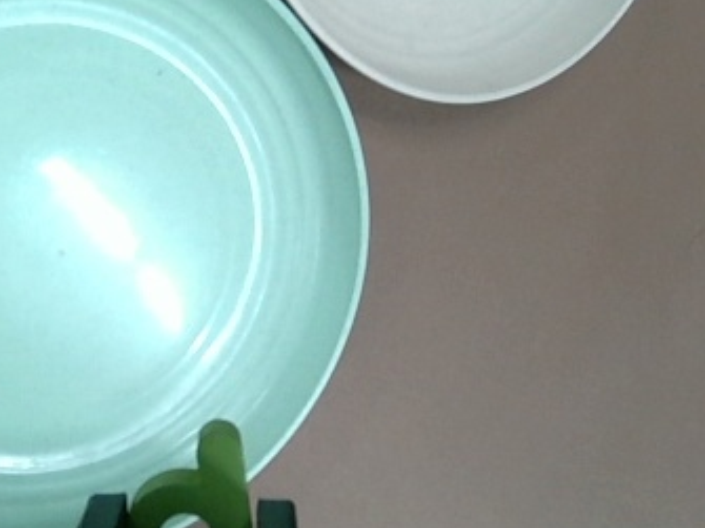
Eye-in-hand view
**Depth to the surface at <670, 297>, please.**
Close to 396 mm.

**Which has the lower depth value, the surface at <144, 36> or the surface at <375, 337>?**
The surface at <144, 36> is the nearer one.

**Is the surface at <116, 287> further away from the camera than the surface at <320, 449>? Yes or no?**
No.

